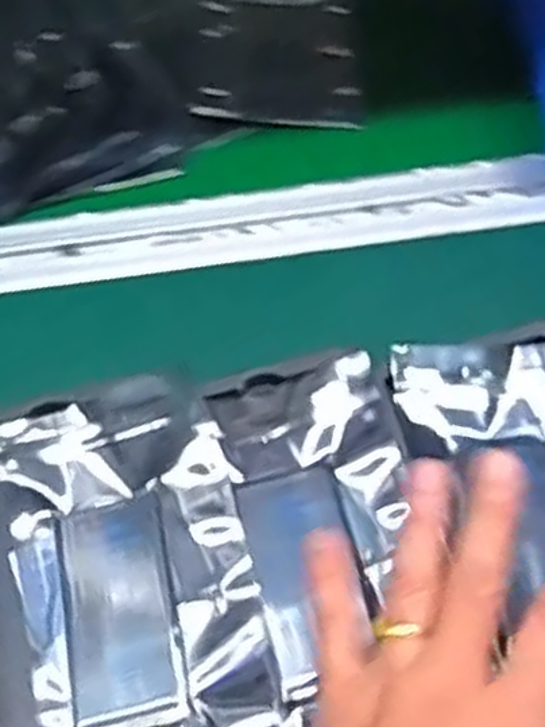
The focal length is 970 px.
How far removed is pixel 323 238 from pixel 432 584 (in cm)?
20.3

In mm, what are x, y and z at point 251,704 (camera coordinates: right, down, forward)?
(-8, 124, 381)

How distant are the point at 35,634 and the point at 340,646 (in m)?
0.125

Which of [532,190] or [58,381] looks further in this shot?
[58,381]

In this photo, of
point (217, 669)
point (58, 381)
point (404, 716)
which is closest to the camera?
point (404, 716)

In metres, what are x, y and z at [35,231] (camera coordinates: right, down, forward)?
(-0.123, -0.069, 0.498)

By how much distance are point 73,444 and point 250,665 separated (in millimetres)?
114

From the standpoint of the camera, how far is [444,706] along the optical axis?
0.333m

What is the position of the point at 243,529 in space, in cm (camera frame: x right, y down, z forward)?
(-1.2, 6.6, 41.1)

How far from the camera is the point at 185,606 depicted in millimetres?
396

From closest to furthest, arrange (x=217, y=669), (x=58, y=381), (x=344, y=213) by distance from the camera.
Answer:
(x=217, y=669)
(x=344, y=213)
(x=58, y=381)

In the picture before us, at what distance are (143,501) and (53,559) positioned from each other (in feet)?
0.142

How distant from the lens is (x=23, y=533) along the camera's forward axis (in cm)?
41.5

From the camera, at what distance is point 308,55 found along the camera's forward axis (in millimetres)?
565

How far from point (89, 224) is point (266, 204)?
9.3cm

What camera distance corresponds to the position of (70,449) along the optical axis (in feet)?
1.378

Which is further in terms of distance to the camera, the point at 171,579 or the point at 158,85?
the point at 158,85

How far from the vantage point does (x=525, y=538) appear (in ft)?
1.364

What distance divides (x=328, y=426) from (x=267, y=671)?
104 millimetres

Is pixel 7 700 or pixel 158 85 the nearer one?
pixel 7 700

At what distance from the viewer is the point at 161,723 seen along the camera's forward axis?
15.01 inches

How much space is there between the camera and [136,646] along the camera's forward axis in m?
0.397

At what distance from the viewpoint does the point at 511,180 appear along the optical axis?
0.514m
